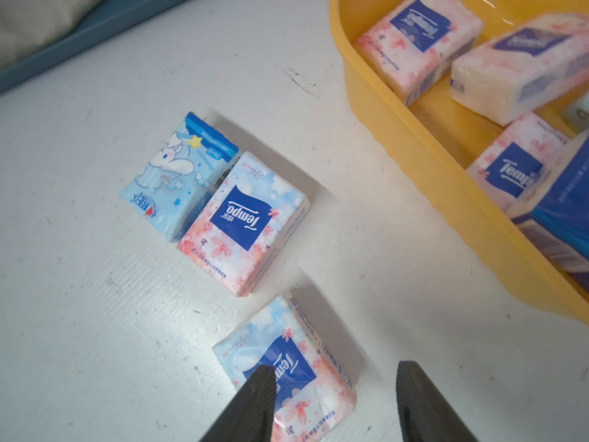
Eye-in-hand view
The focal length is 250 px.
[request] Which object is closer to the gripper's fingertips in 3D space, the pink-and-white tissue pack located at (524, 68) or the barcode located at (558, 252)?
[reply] The barcode
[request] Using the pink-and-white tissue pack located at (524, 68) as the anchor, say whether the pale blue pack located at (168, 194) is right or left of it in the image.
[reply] Left
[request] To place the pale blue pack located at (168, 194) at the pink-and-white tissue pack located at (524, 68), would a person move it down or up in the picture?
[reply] Up
